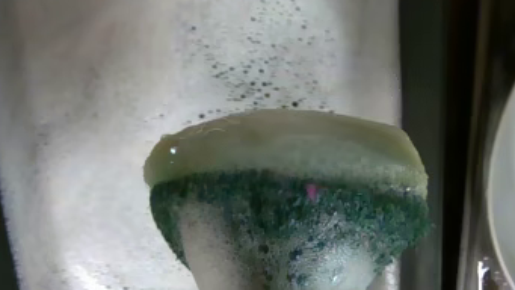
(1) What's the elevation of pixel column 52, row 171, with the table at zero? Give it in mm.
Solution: About 0 mm.
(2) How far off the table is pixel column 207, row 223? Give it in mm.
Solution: About 104 mm.
